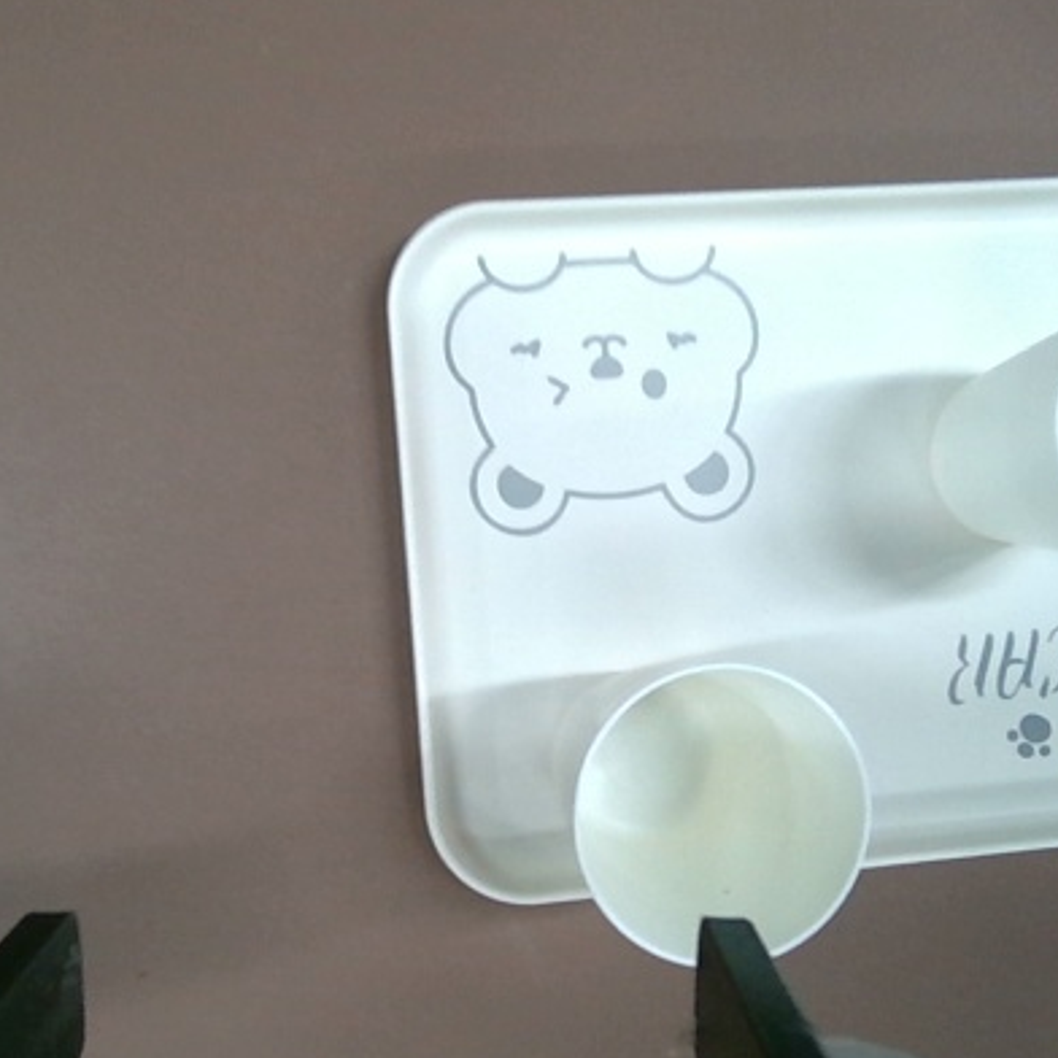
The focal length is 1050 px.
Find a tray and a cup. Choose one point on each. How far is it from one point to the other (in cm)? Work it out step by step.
Tray: pixel (1035, 700), depth ≈ 35.4 cm
Cup: pixel (724, 797), depth ≈ 34.2 cm
Offset in the image plane ≈ 11.3 cm
Depth offset = 35.4 - 34.2 = 1.2 cm
Distance = sqrt(offset in the image plane^2 + depth offset^2) = sqrt(11.3^2 + 1.2^2) = 11.4 cm
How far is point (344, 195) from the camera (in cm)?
33.5
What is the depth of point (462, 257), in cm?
33.5
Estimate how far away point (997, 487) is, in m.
0.309
